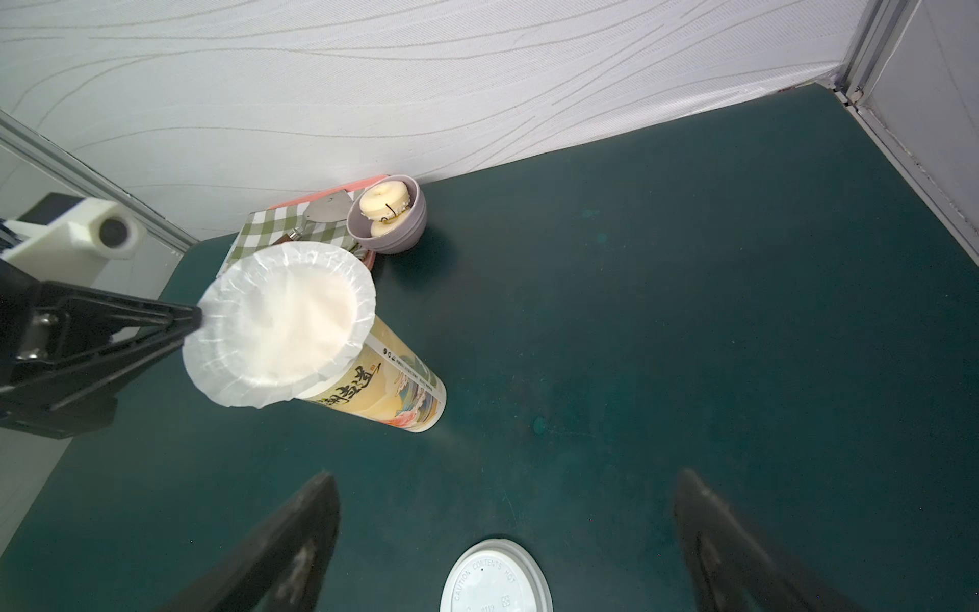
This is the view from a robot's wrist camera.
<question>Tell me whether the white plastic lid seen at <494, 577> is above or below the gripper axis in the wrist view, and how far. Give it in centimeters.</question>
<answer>22.3 centimeters down</answer>
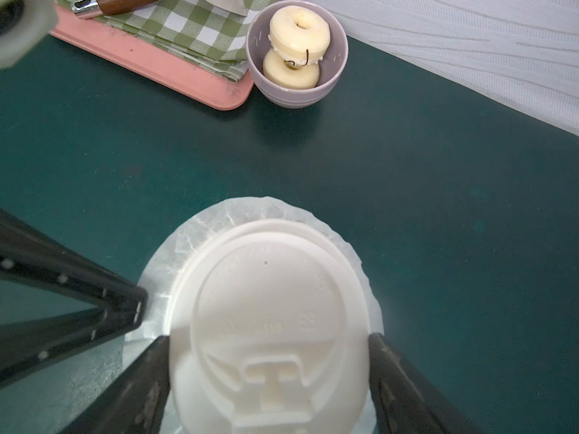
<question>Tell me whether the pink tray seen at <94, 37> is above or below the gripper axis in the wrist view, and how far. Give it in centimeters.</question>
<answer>14.4 centimeters up</answer>
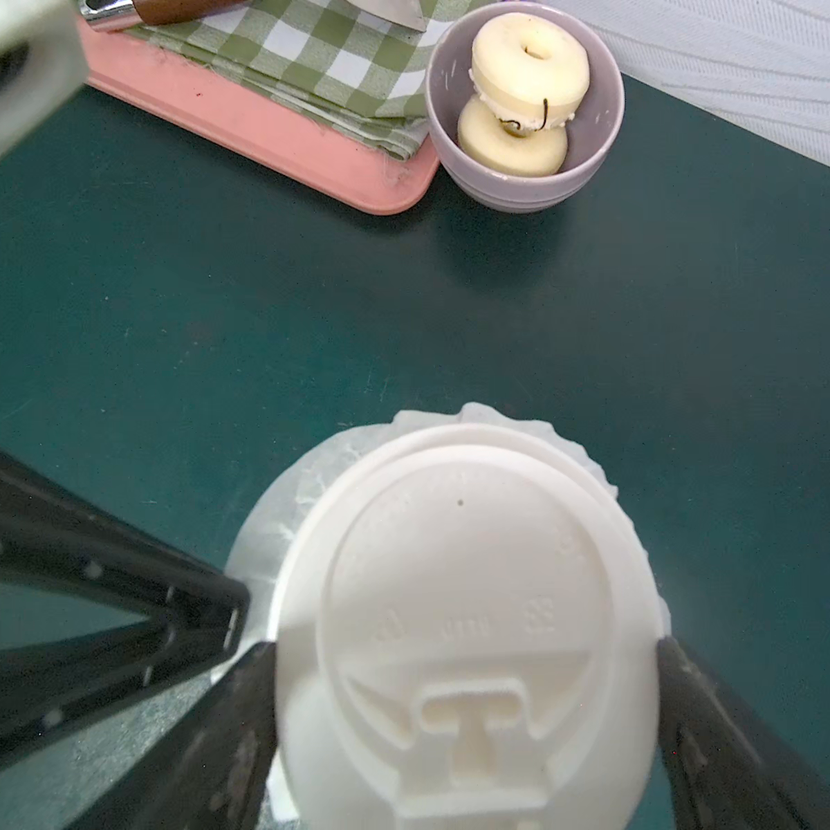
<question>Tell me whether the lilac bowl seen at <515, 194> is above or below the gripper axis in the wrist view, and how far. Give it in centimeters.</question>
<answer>7.1 centimeters up</answer>
